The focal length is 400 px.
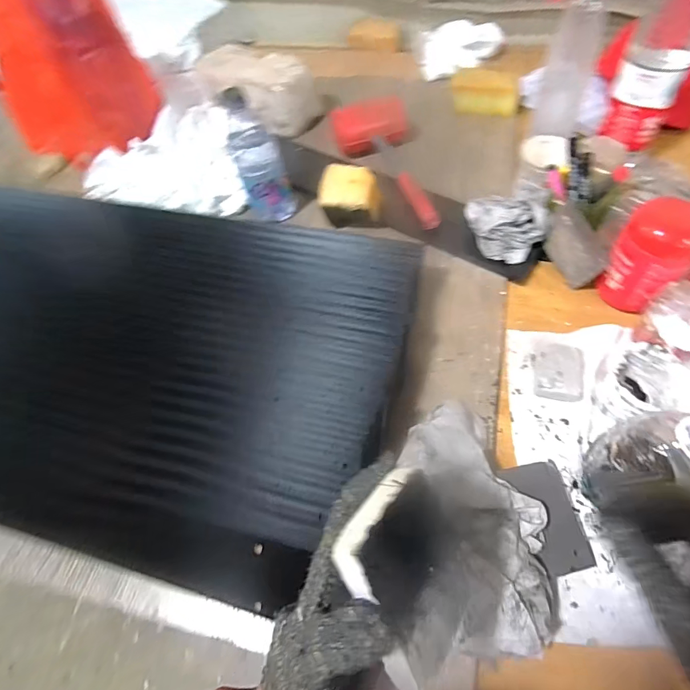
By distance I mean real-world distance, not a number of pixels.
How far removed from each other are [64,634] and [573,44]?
1.796 metres

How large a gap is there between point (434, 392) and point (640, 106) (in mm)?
551

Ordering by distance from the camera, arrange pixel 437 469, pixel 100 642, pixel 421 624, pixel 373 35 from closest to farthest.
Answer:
pixel 421 624 < pixel 437 469 < pixel 373 35 < pixel 100 642

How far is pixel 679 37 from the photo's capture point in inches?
18.82

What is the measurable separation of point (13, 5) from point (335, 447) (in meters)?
0.711

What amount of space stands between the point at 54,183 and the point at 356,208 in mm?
646

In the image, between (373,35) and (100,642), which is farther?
(100,642)

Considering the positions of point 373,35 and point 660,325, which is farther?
point 373,35

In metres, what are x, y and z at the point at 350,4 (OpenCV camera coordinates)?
(0.025, -0.894, 1.009)

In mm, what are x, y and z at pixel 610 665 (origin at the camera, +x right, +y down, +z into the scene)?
(235, 279, 332)

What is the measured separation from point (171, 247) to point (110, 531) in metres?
0.337

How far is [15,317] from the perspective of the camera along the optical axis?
47.3cm

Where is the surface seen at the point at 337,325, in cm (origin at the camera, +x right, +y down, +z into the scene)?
(-0.2, -2.2, 44.3)

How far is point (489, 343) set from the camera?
496 millimetres

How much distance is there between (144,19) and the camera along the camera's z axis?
95.8cm

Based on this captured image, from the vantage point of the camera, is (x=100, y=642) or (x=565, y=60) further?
(x=100, y=642)

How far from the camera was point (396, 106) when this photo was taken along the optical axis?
2.363 feet

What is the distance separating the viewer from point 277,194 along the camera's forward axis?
24.75 inches

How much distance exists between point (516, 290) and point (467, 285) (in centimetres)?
7.1

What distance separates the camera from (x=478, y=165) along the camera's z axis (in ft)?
2.222

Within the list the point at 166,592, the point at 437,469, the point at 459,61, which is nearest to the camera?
the point at 437,469

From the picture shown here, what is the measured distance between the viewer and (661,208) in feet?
1.294

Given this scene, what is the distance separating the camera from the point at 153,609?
1.357 feet
